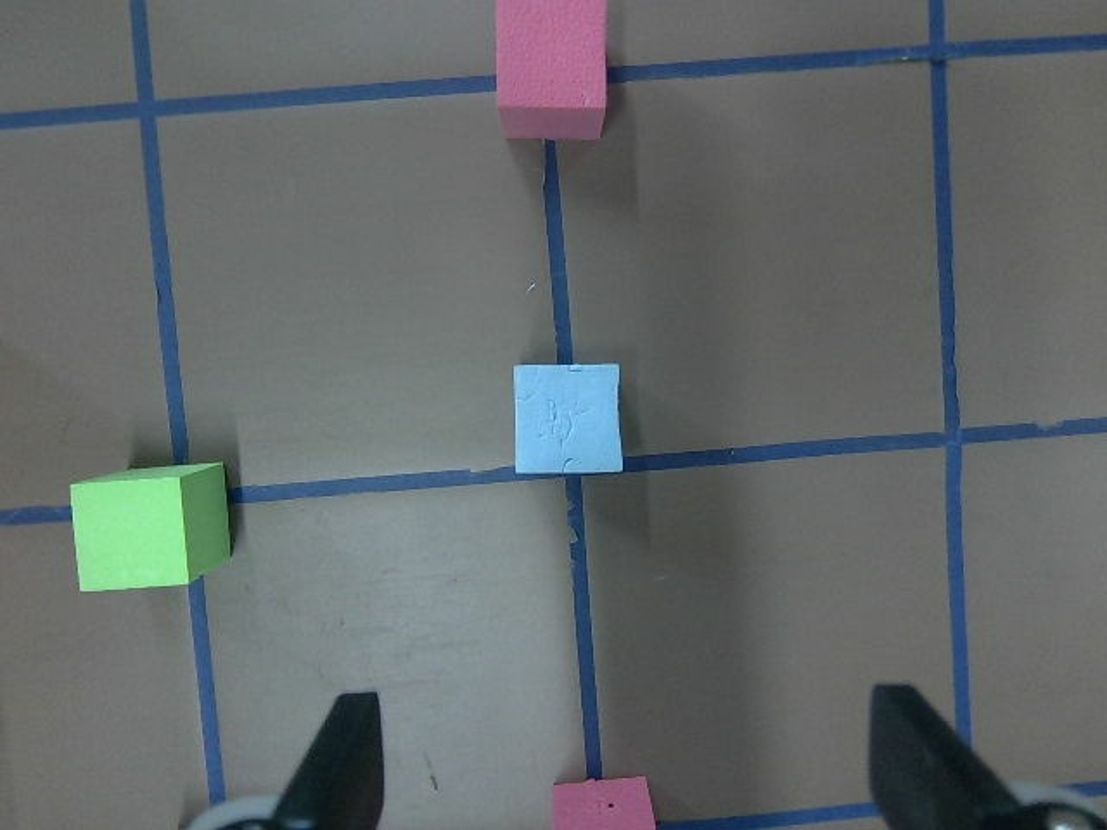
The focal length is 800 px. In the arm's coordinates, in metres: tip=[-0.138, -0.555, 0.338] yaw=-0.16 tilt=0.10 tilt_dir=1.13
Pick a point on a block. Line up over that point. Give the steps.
Block: pixel (151, 526)
Spot straight below the gripper: (568, 502)
Gap right in the picture ≈ -0.228 m
Gap up in the picture ≈ 0.000 m
Picture right, in the arm's axes = (cos(yaw), sin(yaw)) = (cos(-0.16), sin(-0.16)) = (0.987, -0.159)
Picture up, in the arm's axes = (-sin(yaw), cos(yaw)) = (0.159, 0.987)
Move = gap right · picture right + gap up · picture up = -0.228 · (0.987, -0.159) + 0.000 · (0.159, 0.987) = (-0.225, 0.036) m
Target = tip + move = (-0.138, -0.555) + (-0.225, 0.036) = (-0.363, -0.519) m
Distance to move = √((-0.225)² + 0.036²) = 0.228 m
Lined up to begin with (within 0.02 m)? 0.228 ≥ 0.02, so no
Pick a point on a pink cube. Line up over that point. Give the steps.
Pink cube: pixel (594, 804)
Spot straight below the gripper: (568, 502)
Gap right in the picture ≈ 0.011 m
Gap up in the picture ≈ -0.184 m
Picture right, in the arm's axes = (cos(yaw), sin(yaw)) = (cos(-0.16), sin(-0.16)) = (0.987, -0.159)
Picture up, in the arm's axes = (-sin(yaw), cos(yaw)) = (0.159, 0.987)
Move = gap right · picture right + gap up · picture up = 0.011 · (0.987, -0.159) + (-0.184) · (0.159, 0.987) = (-0.018, -0.183) m
Target = tip + move = (-0.138, -0.555) + (-0.018, -0.183) = (-0.156, -0.738) m
Distance to move = √((-0.018)² + (-0.183)²) = 0.184 m
Lined up to begin with (within 0.02 m)? 0.184 ≥ 0.02, so no
